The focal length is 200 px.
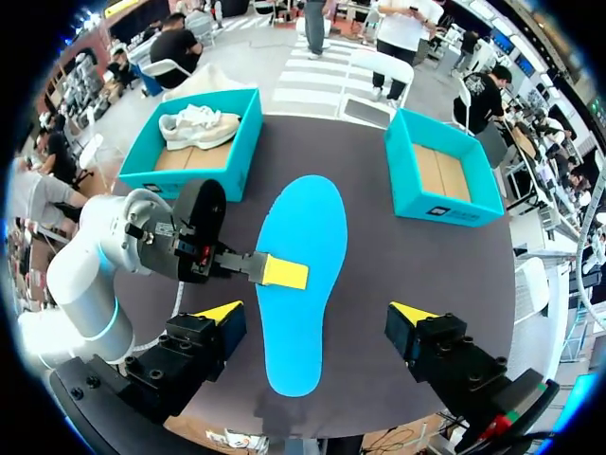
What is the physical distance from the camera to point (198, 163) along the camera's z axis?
49.2 cm

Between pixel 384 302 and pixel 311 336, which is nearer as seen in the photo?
pixel 311 336

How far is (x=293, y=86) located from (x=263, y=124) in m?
1.717

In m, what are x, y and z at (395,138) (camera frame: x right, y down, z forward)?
(0.230, -0.277, 0.508)

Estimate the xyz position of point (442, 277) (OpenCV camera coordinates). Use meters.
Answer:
(0.363, 0.127, 0.485)

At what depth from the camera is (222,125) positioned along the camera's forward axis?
18.17 inches

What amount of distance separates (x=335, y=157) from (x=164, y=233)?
0.498 metres

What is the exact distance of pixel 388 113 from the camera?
113.3 centimetres

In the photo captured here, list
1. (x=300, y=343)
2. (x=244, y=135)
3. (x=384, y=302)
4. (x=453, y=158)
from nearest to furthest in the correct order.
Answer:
(x=300, y=343), (x=244, y=135), (x=384, y=302), (x=453, y=158)

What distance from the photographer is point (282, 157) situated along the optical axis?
530 millimetres

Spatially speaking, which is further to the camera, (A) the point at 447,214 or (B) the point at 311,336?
(A) the point at 447,214

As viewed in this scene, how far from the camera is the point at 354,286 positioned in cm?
45.4

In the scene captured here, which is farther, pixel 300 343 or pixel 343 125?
pixel 343 125

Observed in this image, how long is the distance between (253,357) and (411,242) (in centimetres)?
49.9

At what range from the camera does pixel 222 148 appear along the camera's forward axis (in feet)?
1.685

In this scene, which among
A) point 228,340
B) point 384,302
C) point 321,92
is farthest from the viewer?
point 321,92

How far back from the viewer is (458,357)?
46mm

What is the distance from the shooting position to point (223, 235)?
45.3cm

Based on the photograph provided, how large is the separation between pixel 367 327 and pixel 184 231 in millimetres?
436

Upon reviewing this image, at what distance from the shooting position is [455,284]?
1.583 feet

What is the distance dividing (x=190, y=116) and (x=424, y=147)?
2.568ft

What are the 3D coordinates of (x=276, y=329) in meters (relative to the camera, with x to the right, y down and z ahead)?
(-0.038, 0.092, 0.174)

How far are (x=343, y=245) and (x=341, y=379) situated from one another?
0.391 metres
